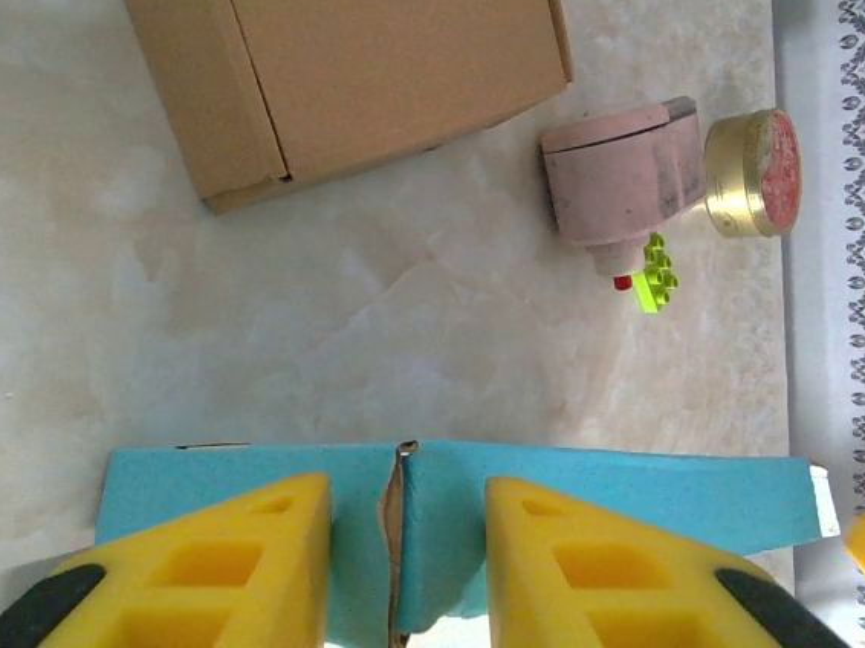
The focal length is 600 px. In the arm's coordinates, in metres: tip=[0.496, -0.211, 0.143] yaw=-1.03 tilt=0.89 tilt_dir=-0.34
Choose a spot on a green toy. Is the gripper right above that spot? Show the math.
Green toy: pixel (654, 281)
Going straight down, the gripper lands at: (407, 505)
Error right in the image ≈ 0.309 m
Error up in the image ≈ 0.054 m
Image right, in the arm's axes = (cos(yaw), sin(yaw)) = (cos(-1.03), sin(-1.03)) = (0.515, -0.857)
Image up, in the arm's axes = (-sin(yaw), cos(yaw)) = (0.857, 0.515)
Move = error right · image right + error up · image up = 0.309 · (0.515, -0.857) + 0.054 · (0.857, 0.515) = (0.205, -0.237) m
New position = tip + move = (0.496, -0.211) + (0.205, -0.237) = (0.701, -0.448) m
Length of the move = √(0.205² + (-0.237)²) = 0.313 m
Lined up (within 0.02 m)? 0.313 ≥ 0.02, so no
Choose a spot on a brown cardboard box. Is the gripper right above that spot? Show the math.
Brown cardboard box: pixel (318, 48)
Going straight down, the gripper lands at: (407, 505)
Error right in the image ≈ 0.028 m (measured parallel to the ground, though from here the point appears left of the landing spot)
Error up in the image ≈ 0.105 m
Image right, in the arm's axes = (cos(yaw), sin(yaw)) = (cos(-1.03), sin(-1.03)) = (0.515, -0.857)
Image up, in the arm's axes = (-sin(yaw), cos(yaw)) = (0.857, 0.515)
Move = error right · image right + error up · image up = 0.028 · (0.515, -0.857) + 0.105 · (0.857, 0.515) = (0.104, 0.030) m
New position = tip + move = (0.496, -0.211) + (0.104, 0.030) = (0.600, -0.181) m
Length of the move = √(0.104² + 0.030²) = 0.108 m
Lined up (within 0.02 m)? 0.108 ≥ 0.02, so no
